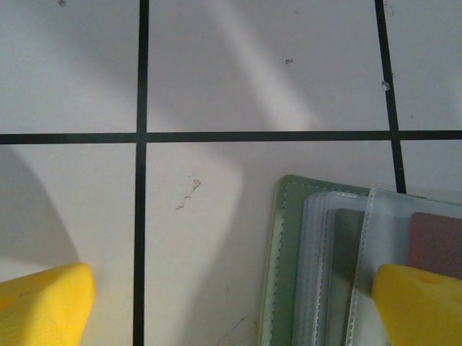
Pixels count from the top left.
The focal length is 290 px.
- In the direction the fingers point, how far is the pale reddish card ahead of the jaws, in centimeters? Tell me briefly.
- Estimated 1.3 cm.
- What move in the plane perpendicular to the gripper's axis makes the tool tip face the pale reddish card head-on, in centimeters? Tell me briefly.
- Move the gripper 7.3 cm right and 0.8 cm up.
